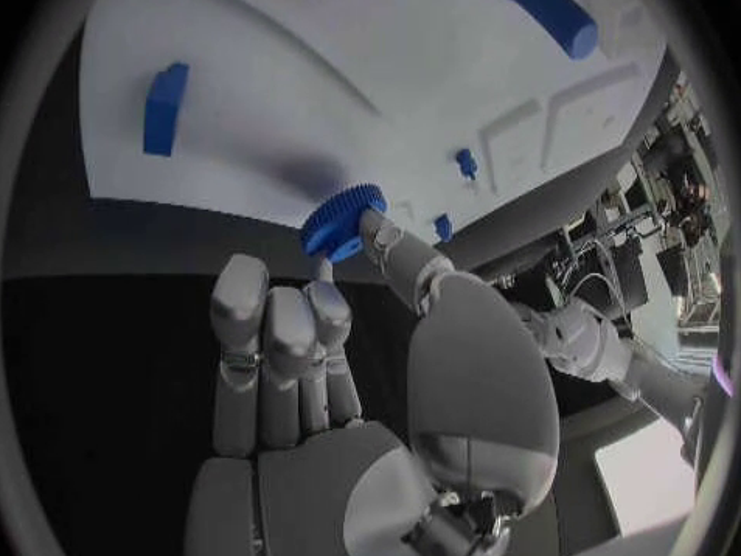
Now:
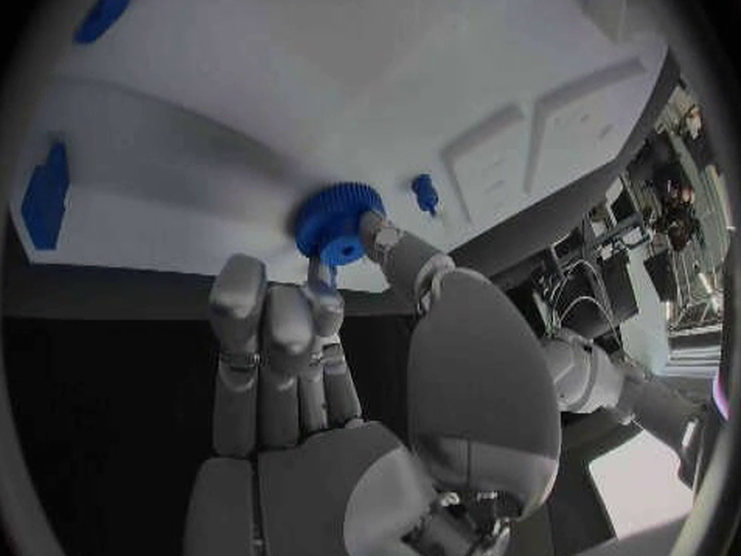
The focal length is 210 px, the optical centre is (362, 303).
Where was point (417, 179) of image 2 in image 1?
[459, 152]
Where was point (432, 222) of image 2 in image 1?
[466, 191]
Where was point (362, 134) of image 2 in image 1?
[429, 115]
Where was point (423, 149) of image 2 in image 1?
[467, 130]
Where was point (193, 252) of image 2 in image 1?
[273, 199]
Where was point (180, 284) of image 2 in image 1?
[245, 236]
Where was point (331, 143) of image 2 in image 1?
[408, 119]
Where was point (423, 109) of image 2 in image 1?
[471, 101]
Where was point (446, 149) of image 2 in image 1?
[483, 129]
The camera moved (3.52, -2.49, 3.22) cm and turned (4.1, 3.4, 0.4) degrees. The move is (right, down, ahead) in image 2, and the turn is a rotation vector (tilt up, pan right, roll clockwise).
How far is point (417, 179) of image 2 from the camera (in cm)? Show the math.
Match in image 1: (459, 152)
Lens distortion: too large to triangulate
Estimated depth ≈ 12.1 cm
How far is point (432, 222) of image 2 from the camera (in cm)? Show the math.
Match in image 1: (466, 191)
Lens distortion: too large to triangulate
Estimated depth ≈ 18.0 cm
